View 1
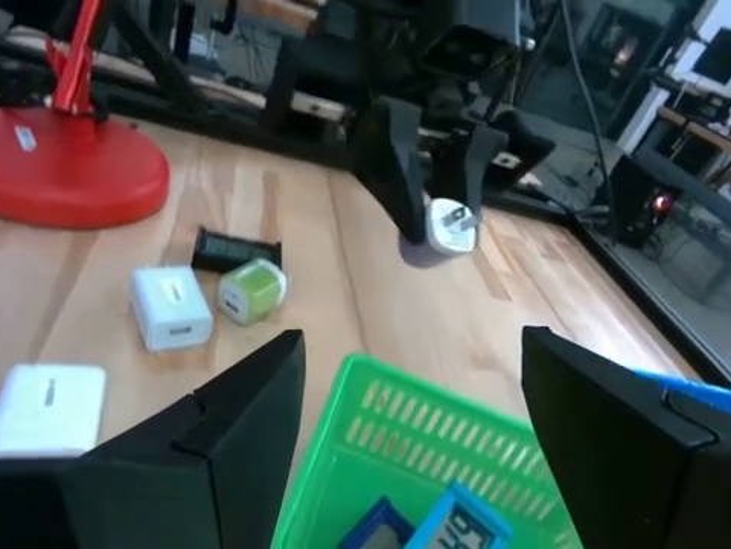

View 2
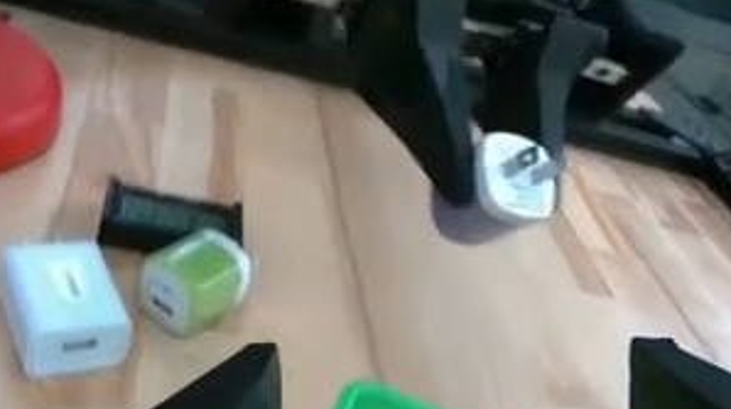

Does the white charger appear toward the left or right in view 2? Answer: left
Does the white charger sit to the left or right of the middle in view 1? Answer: left
